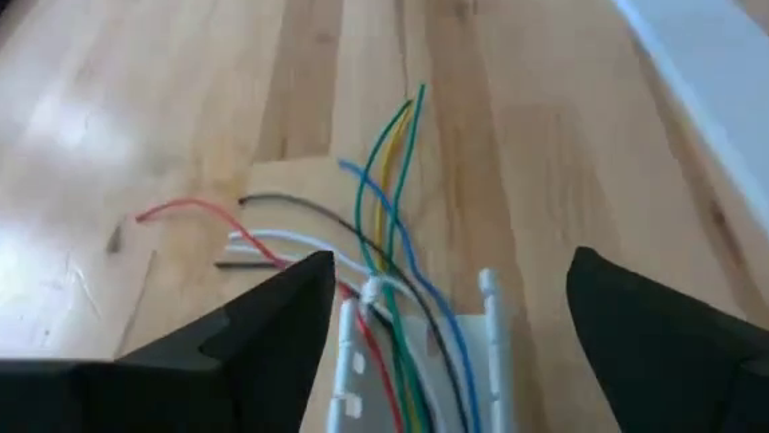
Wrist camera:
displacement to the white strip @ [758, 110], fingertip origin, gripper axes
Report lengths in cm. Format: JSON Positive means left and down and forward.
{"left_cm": -15.5, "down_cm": -2.4, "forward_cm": 10.7}

